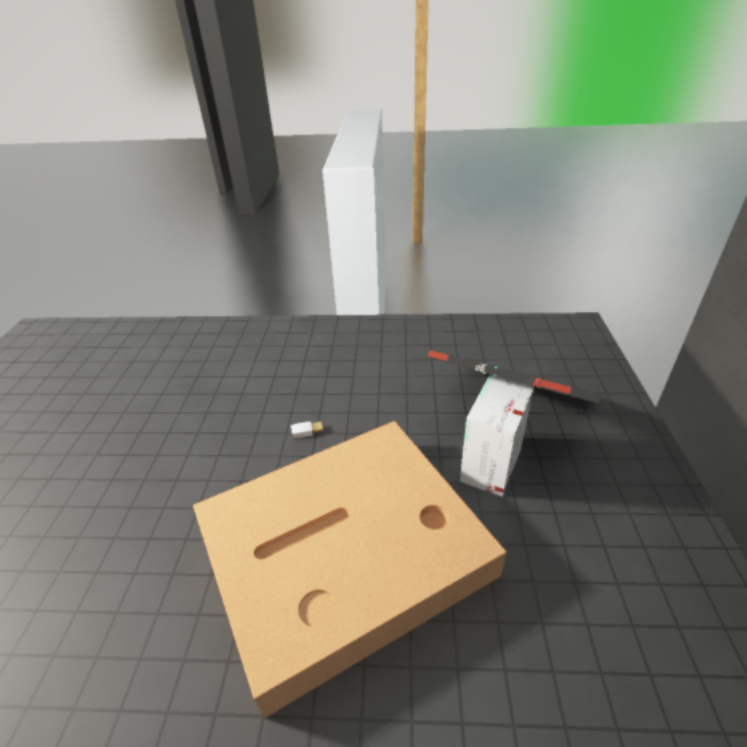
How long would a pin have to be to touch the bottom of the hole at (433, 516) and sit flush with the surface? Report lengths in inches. 0.5
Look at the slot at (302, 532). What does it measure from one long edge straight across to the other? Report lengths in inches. 0.6
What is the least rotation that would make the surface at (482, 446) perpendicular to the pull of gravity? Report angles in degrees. 90
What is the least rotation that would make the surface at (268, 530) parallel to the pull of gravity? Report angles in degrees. 89
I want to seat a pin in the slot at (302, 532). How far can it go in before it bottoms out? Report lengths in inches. 0.3
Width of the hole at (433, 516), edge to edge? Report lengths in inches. 1.0
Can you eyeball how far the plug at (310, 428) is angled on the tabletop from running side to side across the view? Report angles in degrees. 12
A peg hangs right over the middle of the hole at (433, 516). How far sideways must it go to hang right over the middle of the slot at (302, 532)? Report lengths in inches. 4.6
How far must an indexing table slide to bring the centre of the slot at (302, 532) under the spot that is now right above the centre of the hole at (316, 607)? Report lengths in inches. 2.7
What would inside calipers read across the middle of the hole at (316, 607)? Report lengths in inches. 1.1
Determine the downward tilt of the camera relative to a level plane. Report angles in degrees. 38
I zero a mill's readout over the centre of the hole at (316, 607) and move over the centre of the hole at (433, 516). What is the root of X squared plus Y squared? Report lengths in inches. 4.9
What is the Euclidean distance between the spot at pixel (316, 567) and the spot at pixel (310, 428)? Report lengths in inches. 7.6
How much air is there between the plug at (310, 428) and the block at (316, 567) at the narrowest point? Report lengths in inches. 2.3
